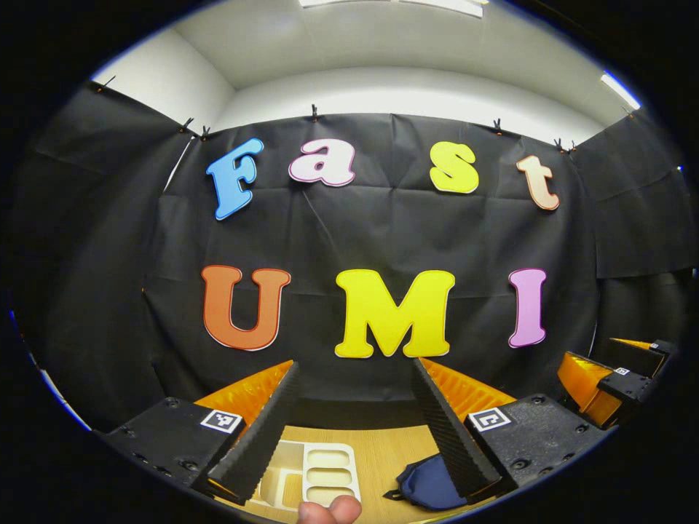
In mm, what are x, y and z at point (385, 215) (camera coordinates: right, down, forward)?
(103, -153, 646)

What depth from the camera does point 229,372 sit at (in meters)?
0.55

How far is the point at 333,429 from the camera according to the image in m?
0.53

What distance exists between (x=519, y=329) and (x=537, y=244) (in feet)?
1.02

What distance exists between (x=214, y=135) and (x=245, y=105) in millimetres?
375

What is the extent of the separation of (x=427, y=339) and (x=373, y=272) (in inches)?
10.09

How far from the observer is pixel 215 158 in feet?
2.20

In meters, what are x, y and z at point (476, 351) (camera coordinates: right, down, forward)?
(0.358, 0.291, 0.539)

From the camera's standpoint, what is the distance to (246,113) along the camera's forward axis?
2.678 ft

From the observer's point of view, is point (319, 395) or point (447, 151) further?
point (447, 151)

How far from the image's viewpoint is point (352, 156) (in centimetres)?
68.2

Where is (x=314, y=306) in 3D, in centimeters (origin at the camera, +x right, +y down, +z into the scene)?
(-9.3, 13.6, 60.3)

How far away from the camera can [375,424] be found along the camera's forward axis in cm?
52.8

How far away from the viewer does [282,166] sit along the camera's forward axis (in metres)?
0.67

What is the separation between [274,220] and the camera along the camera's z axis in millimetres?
635

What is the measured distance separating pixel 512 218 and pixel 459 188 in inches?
8.07

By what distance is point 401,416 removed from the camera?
0.53 meters

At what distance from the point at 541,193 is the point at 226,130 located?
1.23 m

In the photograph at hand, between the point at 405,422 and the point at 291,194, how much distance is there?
2.814ft
